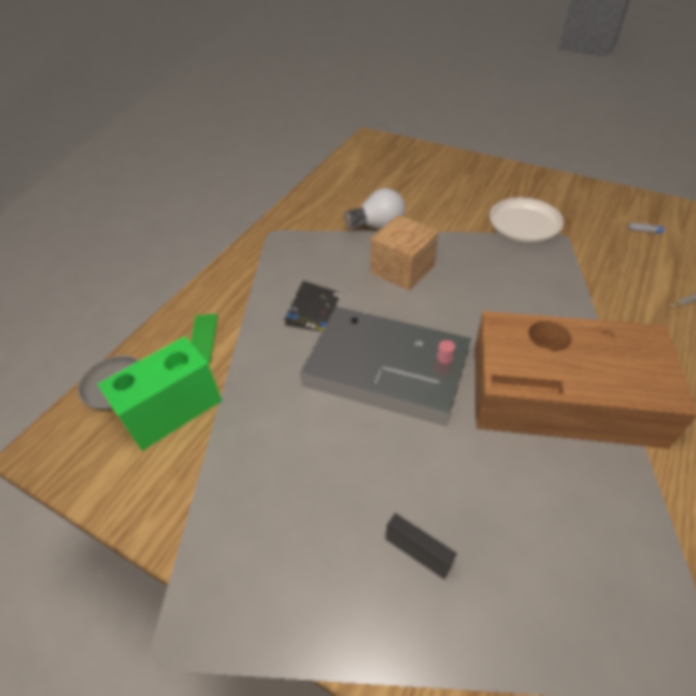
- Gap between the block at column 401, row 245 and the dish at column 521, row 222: 4.3 in
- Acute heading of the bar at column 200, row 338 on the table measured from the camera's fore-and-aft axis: 1 deg
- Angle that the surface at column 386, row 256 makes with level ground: 89 deg
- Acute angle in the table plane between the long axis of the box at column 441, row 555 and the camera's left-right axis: 36 deg
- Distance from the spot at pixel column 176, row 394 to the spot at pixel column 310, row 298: 8.5 in
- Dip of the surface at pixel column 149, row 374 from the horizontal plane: 0 deg
